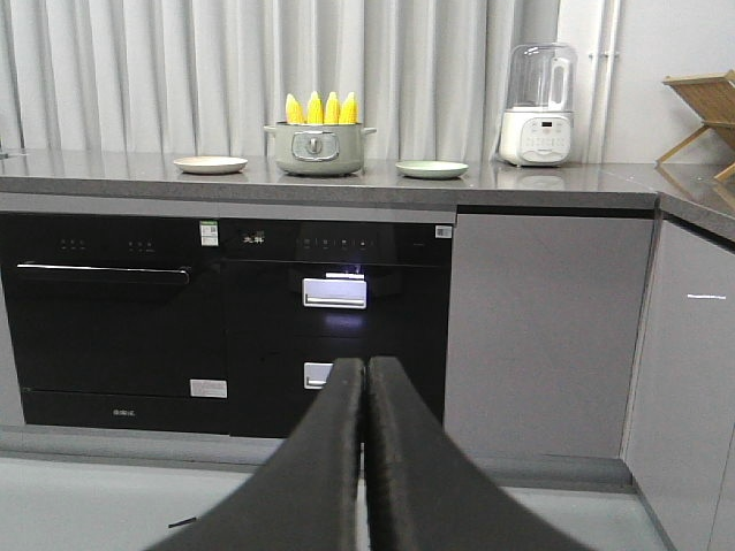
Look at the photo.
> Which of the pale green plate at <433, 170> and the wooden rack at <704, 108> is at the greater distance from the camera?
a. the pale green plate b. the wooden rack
b. the wooden rack
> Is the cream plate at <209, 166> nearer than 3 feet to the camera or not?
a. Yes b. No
b. No
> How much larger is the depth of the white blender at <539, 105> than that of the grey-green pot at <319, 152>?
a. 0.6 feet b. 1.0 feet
b. 1.0 feet
